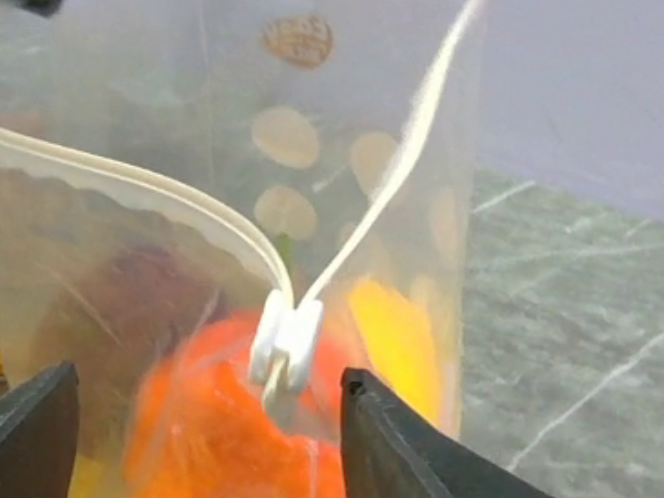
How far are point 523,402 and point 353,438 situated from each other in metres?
0.314

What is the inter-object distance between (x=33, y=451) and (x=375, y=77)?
0.198m

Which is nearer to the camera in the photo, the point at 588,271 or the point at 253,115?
the point at 253,115

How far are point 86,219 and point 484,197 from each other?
436 millimetres

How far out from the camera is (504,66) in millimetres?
566

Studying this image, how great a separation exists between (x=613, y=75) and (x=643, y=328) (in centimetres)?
16.5

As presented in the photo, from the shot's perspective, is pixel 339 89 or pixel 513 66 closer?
pixel 339 89

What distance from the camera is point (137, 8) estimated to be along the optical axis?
0.257 m

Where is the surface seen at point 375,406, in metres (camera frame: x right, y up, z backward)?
(0.006, -0.024, -0.122)

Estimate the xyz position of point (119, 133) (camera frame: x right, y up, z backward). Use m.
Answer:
(-0.075, 0.040, -0.271)

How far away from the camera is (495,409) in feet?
1.385

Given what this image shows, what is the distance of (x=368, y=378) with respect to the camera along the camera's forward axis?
0.140 metres

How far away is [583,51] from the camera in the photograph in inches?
20.99

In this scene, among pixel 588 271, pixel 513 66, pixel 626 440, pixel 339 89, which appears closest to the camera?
pixel 339 89

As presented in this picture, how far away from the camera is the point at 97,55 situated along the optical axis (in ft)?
0.829

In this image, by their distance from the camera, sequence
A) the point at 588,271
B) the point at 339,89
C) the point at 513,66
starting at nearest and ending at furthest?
the point at 339,89, the point at 588,271, the point at 513,66

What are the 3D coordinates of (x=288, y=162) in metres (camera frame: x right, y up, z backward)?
(-0.018, 0.033, -0.308)

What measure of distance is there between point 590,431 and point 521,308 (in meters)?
0.094

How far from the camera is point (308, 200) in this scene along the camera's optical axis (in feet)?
1.030

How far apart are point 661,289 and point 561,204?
98mm

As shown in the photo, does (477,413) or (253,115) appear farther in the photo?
(477,413)

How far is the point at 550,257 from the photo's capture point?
525mm

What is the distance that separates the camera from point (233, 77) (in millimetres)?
290
